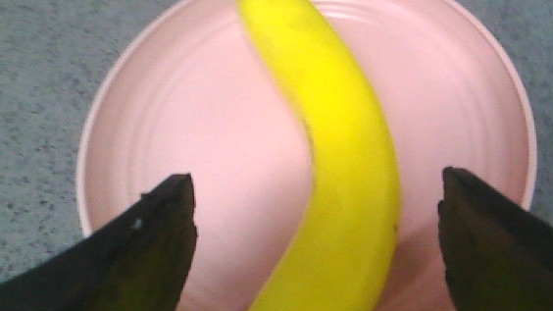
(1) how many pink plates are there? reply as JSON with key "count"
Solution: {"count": 1}
(2) Is the banana at pixel (x=338, y=159) sitting left or right of the fingertips?
Solution: Right
(3) So how far away from us is the plate at pixel (x=187, y=121) in this picture in inches?
Solution: Approximately 9.7 inches
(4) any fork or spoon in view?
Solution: No, none visible.
(5) Determine if the end effector, advanced 5 inches along its pointing direction, would still be short of the banana at pixel (x=338, y=159). (yes/no)
Solution: No
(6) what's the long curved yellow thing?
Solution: It looks like a banana.
(7) How far do the fingertips need to slide left or right to match up with the plate at pixel (x=187, y=121) in inches?
Solution: Left 2.5 inches
